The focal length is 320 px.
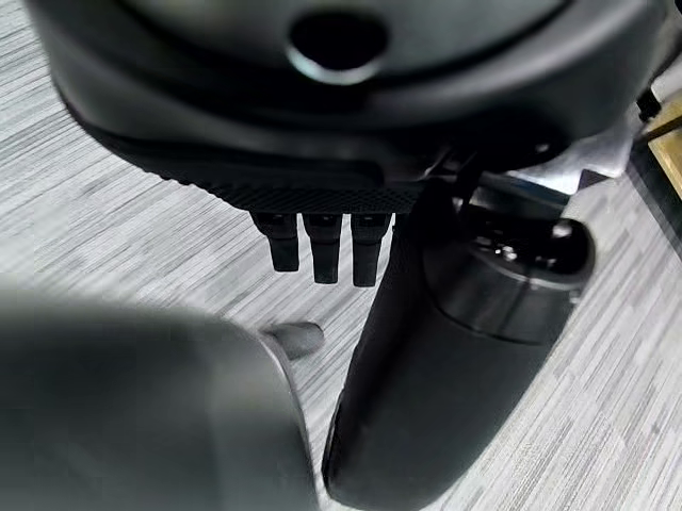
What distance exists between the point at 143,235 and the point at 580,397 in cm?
96.7

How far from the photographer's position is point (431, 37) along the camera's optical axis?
1.61 inches

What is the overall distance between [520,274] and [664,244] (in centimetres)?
131.2

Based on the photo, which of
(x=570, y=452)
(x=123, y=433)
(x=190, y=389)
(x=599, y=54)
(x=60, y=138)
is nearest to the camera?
(x=599, y=54)

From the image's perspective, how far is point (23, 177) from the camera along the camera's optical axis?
0.50 metres

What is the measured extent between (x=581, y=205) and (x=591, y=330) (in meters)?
0.32

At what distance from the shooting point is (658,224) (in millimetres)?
981

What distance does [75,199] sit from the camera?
1.705ft

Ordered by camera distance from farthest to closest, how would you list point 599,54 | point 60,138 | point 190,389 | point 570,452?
1. point 570,452
2. point 60,138
3. point 190,389
4. point 599,54

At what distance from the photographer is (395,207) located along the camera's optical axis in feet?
0.27

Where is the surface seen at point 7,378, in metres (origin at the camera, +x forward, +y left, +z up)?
(0.069, 0.076, -0.024)

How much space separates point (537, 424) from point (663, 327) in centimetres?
57.2

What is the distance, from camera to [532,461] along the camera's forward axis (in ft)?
2.21

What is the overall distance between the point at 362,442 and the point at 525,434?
2.497 ft

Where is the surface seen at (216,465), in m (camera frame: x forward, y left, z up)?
(0.090, 0.039, -0.055)

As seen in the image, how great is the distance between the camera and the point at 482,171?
0.06 m

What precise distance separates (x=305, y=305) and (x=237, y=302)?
0.12 metres

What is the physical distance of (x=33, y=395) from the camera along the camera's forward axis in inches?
2.69

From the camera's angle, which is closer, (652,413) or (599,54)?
(599,54)

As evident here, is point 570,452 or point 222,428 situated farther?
point 570,452

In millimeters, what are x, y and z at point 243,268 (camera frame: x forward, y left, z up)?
(575, 202, -1)

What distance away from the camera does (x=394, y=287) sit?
62 mm
